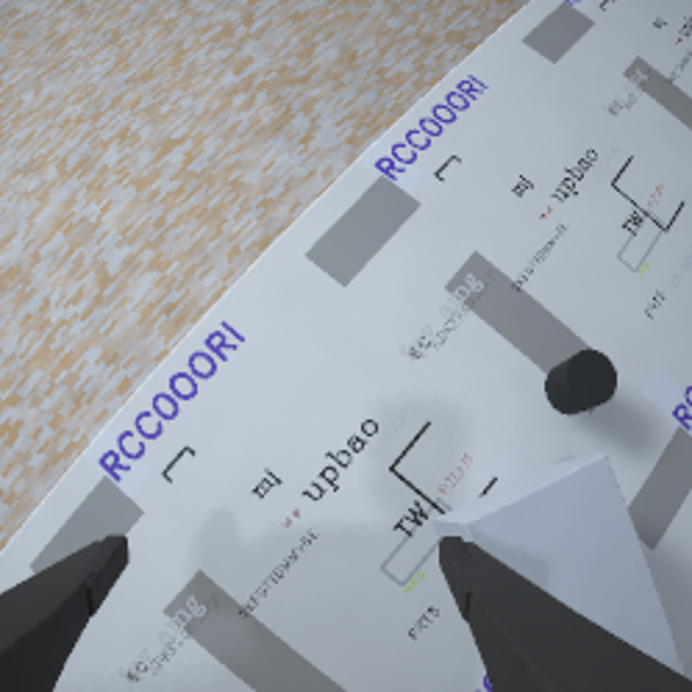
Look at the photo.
The depth of the cap at [582, 382] is 10.9 inches.
Measured point to point, the cap at [582, 382] and the spot at [665, 432] are 3.0 inches apart.
The straight-line distance between the spot at [9, 134] and the spot at [45, 59] is 8.6 inches.
Depth comparison of the spot at [9, 134] and the spot at [643, 429]: the farther is the spot at [9, 134].
Relative to the camera, the spot at [665, 432] sits at a depth of 11.9 inches.
Of the spot at [473, 301] and the spot at [45, 59], the shallower in depth is the spot at [473, 301].
The actual distance between the spot at [643, 429] and the spot at [223, 551] is close to 9.0 inches.
